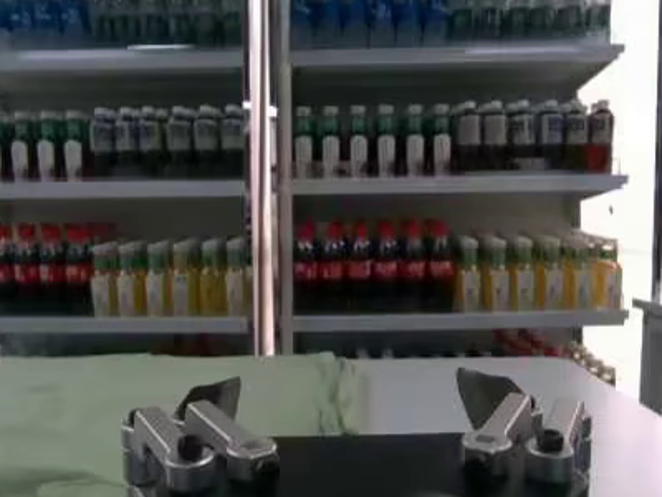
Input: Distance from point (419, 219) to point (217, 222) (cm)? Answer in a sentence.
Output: Point (419, 219) lies at a distance from point (217, 222) of about 64 cm.
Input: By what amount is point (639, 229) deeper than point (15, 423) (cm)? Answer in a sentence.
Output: Along the viewing axis, point (639, 229) lies beyond point (15, 423) by 135 cm.
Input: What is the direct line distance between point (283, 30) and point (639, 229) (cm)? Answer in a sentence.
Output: The 3D distance between point (283, 30) and point (639, 229) comes to 135 cm.
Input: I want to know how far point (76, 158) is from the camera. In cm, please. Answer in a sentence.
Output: Relative to the camera, point (76, 158) sits at a depth of 146 cm.
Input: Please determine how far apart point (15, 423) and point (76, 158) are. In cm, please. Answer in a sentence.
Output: Taking depth into account, point (15, 423) and point (76, 158) are 110 cm apart.
